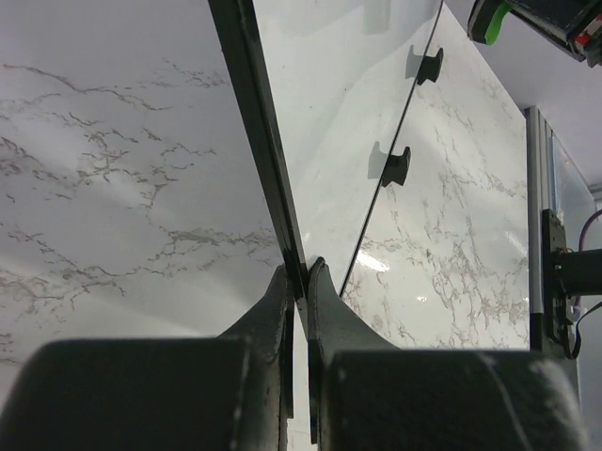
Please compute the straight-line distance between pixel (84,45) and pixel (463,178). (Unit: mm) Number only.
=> 372
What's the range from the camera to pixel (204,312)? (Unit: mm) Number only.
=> 191
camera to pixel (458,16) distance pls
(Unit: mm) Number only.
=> 509
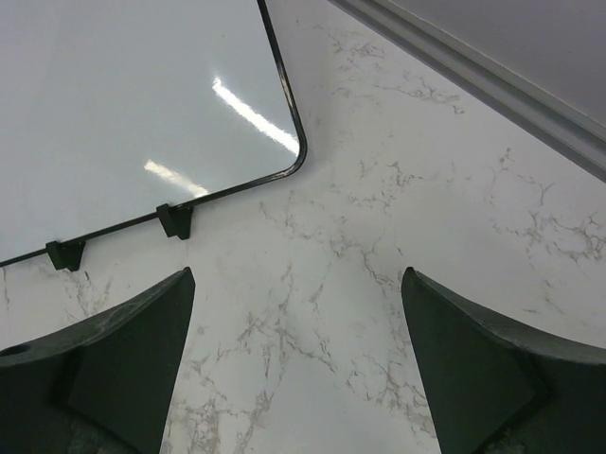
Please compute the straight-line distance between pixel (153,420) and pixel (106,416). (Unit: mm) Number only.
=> 30
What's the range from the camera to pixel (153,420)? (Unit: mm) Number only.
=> 109
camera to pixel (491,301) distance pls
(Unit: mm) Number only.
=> 245
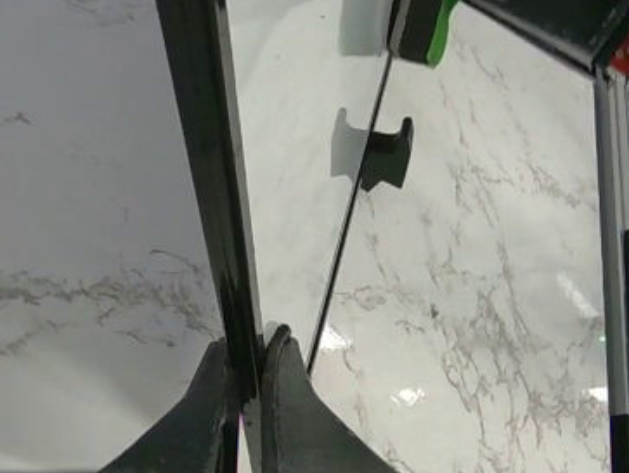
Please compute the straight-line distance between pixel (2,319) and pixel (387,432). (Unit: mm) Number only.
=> 174
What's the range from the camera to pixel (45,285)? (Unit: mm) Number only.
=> 185
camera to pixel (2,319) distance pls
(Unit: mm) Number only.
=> 172
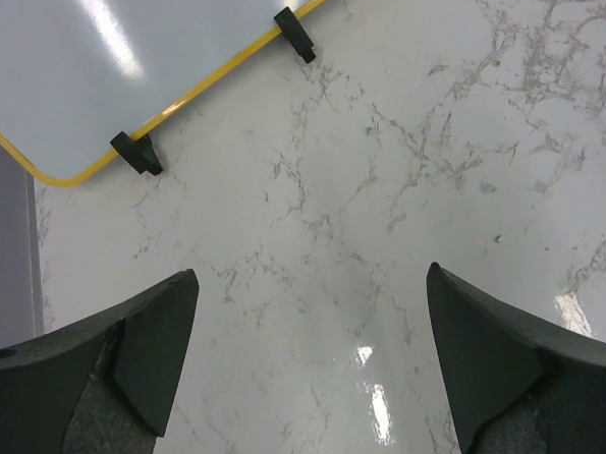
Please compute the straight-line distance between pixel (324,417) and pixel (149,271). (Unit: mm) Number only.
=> 167
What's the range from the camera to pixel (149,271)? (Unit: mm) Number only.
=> 307
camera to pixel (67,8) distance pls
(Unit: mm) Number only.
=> 272
